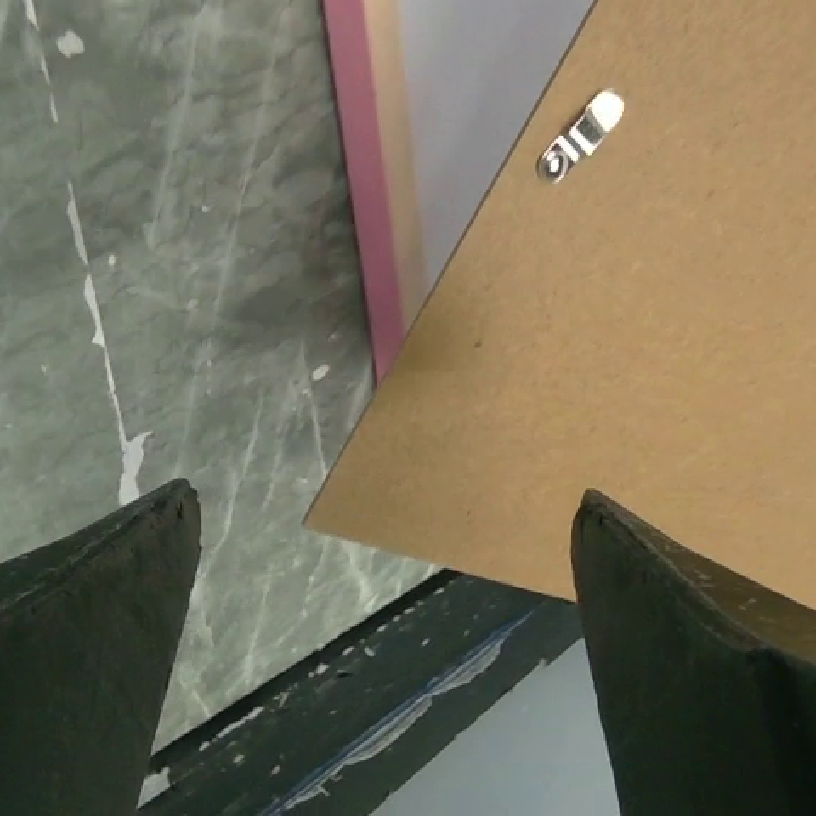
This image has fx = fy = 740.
Would a 1.3 inches advance of the TCP along its approach vector fall short of the small metal clip @ (x=580, y=140)? Yes or no?
=> Yes.
What distance is the brown backing board @ (x=781, y=330) from the camera at? I need it in inches. Digits only.
=> 8.2
Left or right of the claw is the small metal clip @ (x=580, y=140)?
=> right
How should I move, left or right, to get my gripper in line with the brown backing board @ (x=781, y=330)?
=> right
